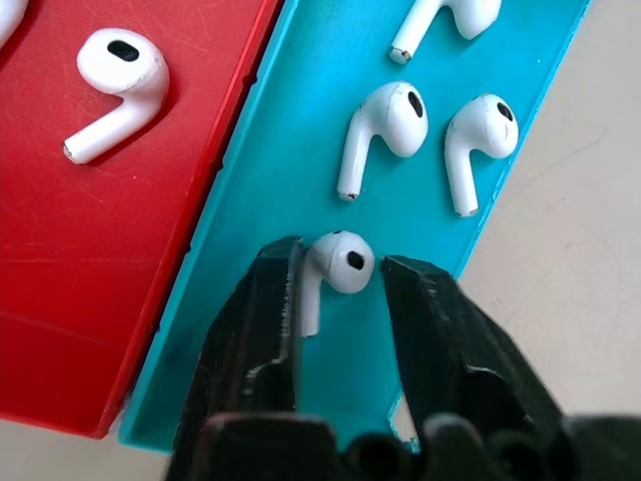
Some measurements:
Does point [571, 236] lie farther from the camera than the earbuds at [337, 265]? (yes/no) Yes.
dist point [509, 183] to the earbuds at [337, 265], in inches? Roughly 2.6 inches.
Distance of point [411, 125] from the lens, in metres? Roughly 0.098 metres.
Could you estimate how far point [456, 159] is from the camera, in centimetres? Roughly 11.0 centimetres.
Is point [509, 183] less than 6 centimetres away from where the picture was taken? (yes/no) No.
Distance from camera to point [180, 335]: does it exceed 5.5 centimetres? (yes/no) Yes.
